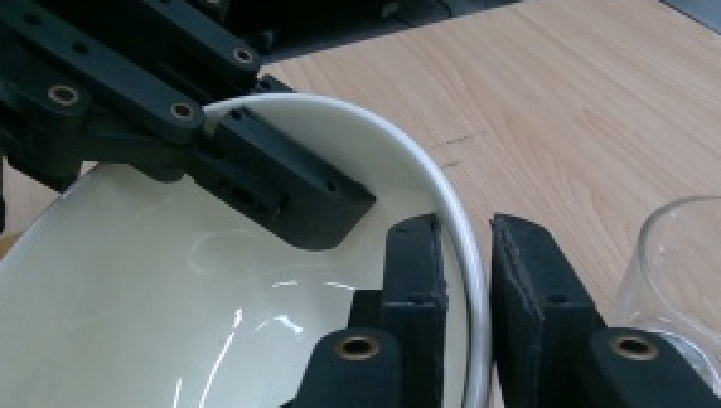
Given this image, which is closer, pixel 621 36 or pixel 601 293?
pixel 601 293

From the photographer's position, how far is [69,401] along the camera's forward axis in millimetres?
150

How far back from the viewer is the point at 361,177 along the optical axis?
139mm

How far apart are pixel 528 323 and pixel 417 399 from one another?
0.02m

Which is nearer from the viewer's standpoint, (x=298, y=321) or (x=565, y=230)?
(x=298, y=321)

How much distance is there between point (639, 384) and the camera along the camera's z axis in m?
0.06

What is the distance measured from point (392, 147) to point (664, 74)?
0.38 metres

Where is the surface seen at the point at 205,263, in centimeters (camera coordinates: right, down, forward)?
(-4.6, 1.8, 17.2)

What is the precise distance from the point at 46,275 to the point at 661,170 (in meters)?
0.33

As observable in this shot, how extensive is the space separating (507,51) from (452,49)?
4.6cm

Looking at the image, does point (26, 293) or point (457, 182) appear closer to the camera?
point (26, 293)

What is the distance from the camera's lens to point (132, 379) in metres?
0.17

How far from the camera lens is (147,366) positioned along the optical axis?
0.17 m

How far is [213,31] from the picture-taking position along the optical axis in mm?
157

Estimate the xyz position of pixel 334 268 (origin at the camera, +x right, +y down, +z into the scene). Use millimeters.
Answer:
(-8, 20, 171)

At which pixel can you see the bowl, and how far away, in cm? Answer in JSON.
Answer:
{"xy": [197, 341], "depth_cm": 17.6}

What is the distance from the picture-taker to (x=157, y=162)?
138 millimetres

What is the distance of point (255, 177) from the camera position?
12.6 centimetres
